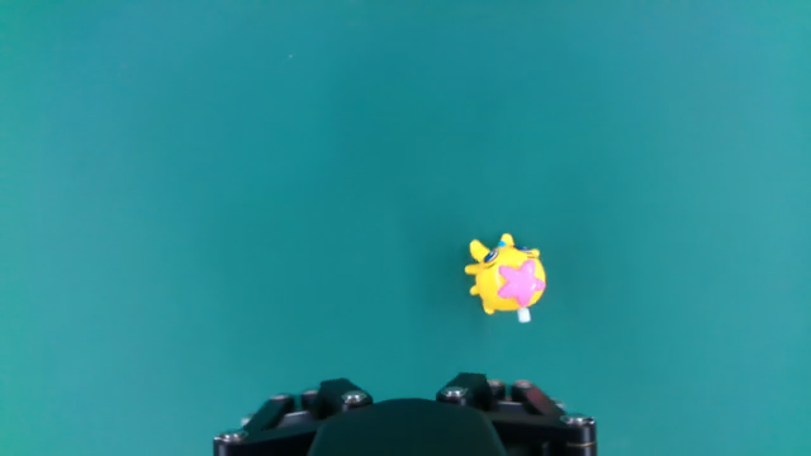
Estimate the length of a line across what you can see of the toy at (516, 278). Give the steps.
Physical size ≈ 5.8 cm
Edge pixels: (467, 266), (546, 286)
Size in pixels = sqrt((546 - 467)^2 + (286 - 266)^2) = 81 px
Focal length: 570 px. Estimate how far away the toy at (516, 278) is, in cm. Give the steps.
Depth = focal length * physical size / size in pixels = 570 * 5.8 / 81 = 40.8 cm
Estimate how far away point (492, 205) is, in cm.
42.9
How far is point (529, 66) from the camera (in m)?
0.425
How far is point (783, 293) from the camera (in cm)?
42.5
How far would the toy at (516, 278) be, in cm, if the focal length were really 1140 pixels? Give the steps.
Depth = focal length * physical size / size in pixels = 1140 * 5.8 / 81 = 81.6 cm
